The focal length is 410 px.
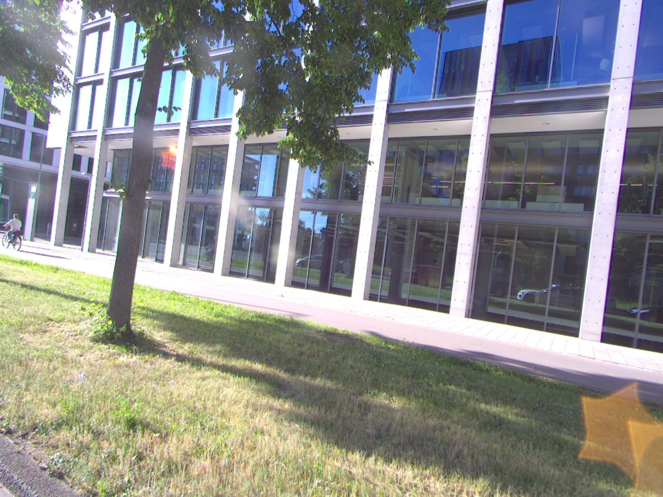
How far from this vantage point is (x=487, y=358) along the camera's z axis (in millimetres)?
7862

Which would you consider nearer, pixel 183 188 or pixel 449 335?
pixel 449 335

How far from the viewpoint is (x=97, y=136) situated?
25560mm

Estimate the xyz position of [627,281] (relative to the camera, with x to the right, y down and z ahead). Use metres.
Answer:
(9.35, 1.02, 12.89)

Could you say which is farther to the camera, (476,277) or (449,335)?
(476,277)

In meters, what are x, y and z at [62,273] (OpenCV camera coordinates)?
(-8.80, 0.79, 13.35)

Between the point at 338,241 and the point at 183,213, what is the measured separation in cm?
887

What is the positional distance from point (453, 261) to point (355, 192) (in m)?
14.6

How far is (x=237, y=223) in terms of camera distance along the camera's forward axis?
21857mm

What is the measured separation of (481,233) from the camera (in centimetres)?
1532

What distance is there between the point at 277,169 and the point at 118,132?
1038 cm

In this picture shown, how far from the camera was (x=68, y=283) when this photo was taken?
10.2 meters

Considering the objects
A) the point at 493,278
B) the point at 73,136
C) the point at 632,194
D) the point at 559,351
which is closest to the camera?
the point at 559,351

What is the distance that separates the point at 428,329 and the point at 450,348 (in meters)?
2.19

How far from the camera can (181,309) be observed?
8.56m

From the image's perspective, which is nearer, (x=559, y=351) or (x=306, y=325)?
(x=306, y=325)

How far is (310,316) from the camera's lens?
10.5 m

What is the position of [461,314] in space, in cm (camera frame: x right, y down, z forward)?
(429, 211, 1346)

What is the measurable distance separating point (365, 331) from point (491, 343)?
9.97 ft

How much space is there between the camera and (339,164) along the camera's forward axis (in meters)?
6.07

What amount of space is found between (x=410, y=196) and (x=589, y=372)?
11.8m

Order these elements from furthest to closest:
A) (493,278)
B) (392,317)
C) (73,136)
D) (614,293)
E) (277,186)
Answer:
(73,136) > (277,186) > (493,278) > (614,293) > (392,317)

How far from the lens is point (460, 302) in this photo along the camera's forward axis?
13.5 metres
